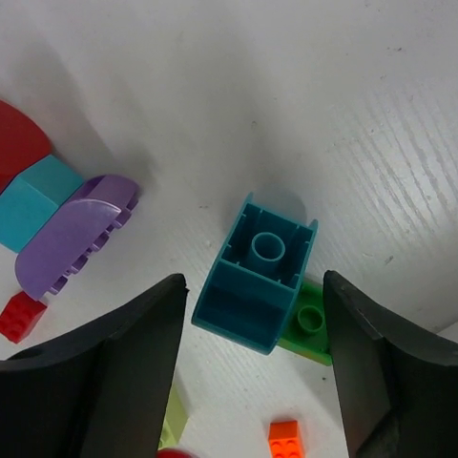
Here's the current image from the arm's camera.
<question>If the items were numbered upward starting from the bottom of the picture, which of the green rectangular plastic brick at (x=304, y=338) or the purple brick at (x=100, y=205) gets the larger number?</question>
<answer>the purple brick</answer>
<question>If the frame were rotated by two half-turns, where would the green rectangular plastic brick at (x=304, y=338) sit relative to the purple brick at (x=100, y=205), left or right?</question>
<answer>right</answer>
<question>If the photo were cut along a vertical line running between the green rectangular plastic brick at (x=304, y=338) and the purple brick at (x=100, y=205), which piece would hold the purple brick at (x=100, y=205), the right or left one?</question>
<answer>left</answer>
